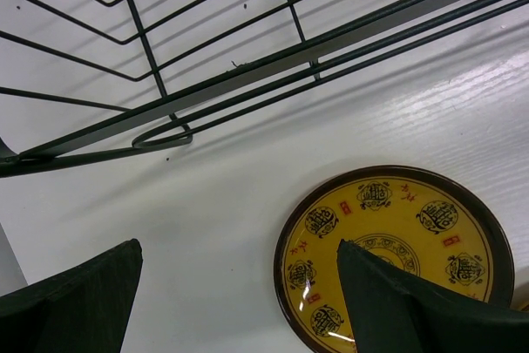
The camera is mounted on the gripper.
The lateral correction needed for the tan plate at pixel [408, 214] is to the right.
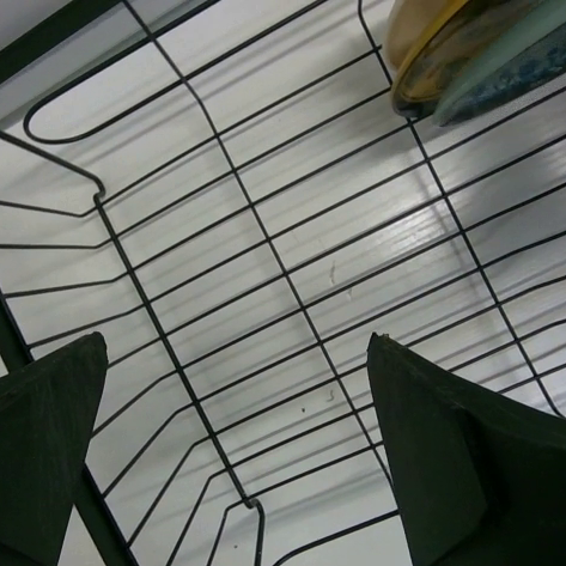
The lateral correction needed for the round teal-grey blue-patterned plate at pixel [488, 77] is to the right.
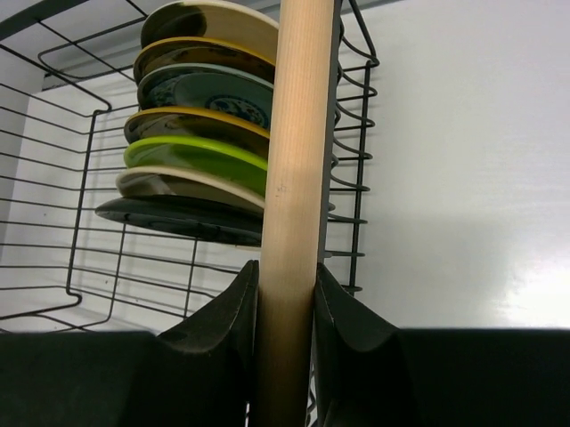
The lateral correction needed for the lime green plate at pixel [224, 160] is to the left.
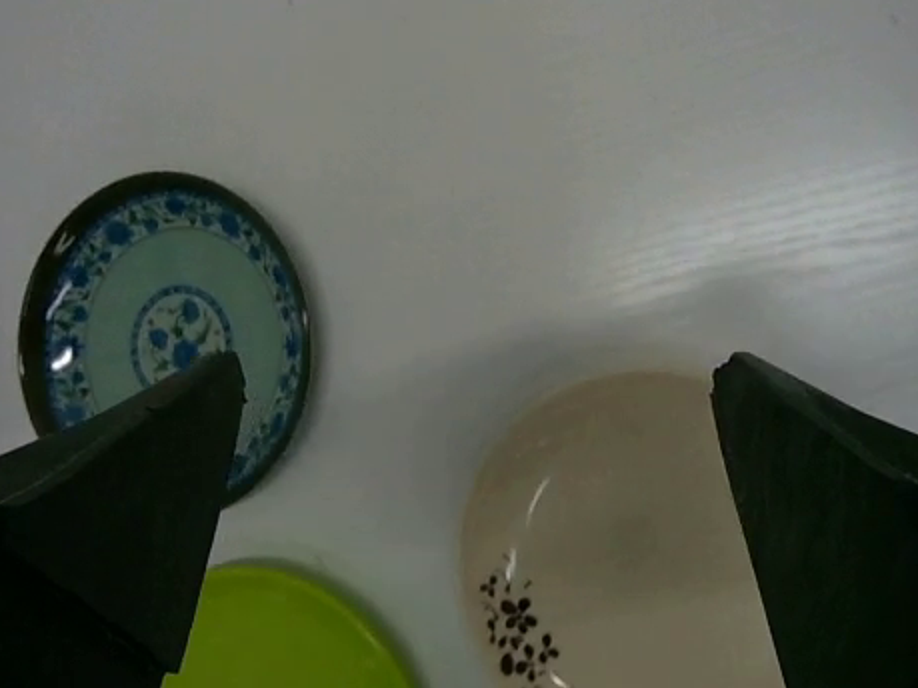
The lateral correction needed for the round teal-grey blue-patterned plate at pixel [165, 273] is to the left.
